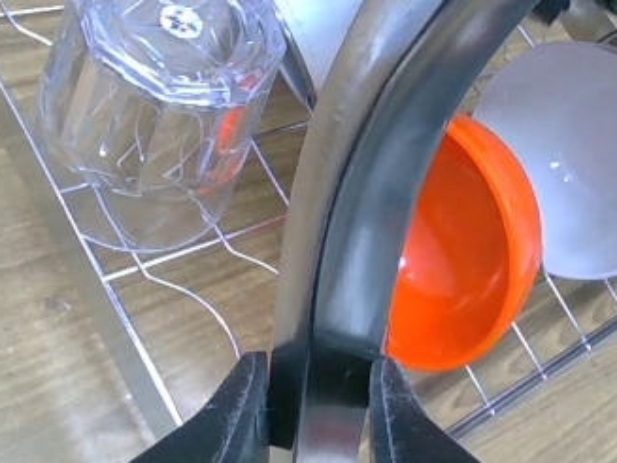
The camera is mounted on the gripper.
fingertips to the white bowl located at (591, 129), forward component along the gripper's pointing direction only? [inches] -> 7.8
Along the approach axis only, how far from the fingertips to the orange bowl located at (470, 257)? [inches] -> 4.6
Please report the left/right offset of the white bowl located at (591, 129) from the gripper. [inches] Positive means right. -> 4.6
How far should you strafe to line up with the orange bowl located at (470, 257)? [inches] Use signs: + is right. -> 2.1
